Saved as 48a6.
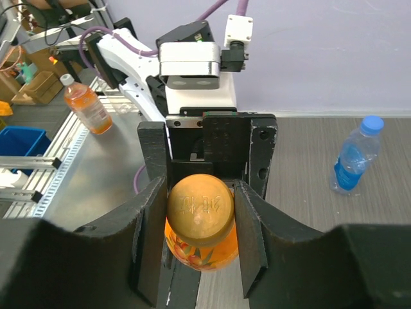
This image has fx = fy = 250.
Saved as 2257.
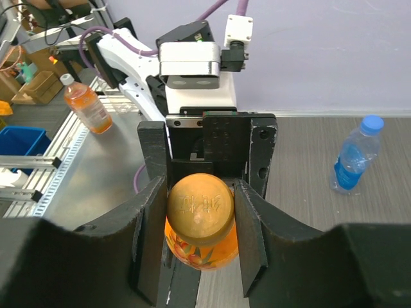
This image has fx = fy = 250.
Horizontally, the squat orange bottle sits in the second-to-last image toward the left.
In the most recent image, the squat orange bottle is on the left.
